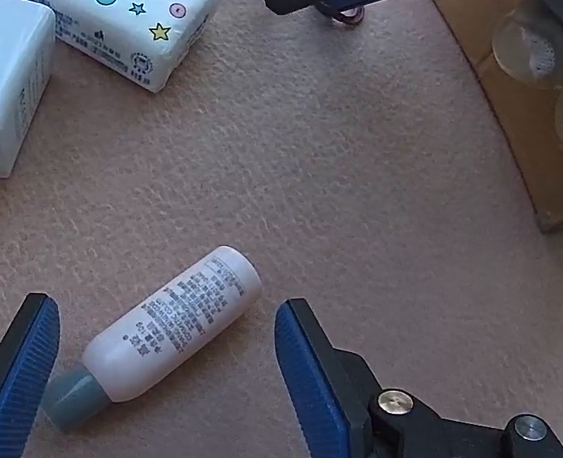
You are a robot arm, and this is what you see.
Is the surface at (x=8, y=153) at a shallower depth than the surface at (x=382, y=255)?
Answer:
yes
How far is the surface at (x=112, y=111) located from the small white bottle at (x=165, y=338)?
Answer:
0.084 metres
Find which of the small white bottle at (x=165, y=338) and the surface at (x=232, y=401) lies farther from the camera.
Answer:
the surface at (x=232, y=401)
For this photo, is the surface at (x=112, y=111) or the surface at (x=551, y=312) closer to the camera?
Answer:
the surface at (x=112, y=111)
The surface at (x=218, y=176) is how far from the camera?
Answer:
0.170 metres
